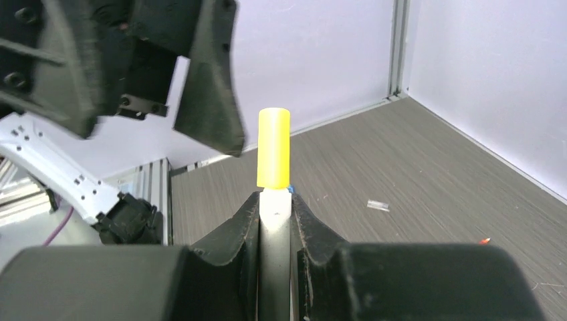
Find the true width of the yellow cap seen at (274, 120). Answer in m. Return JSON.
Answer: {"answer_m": 0.012}
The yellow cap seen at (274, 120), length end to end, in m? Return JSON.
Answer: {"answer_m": 0.031}
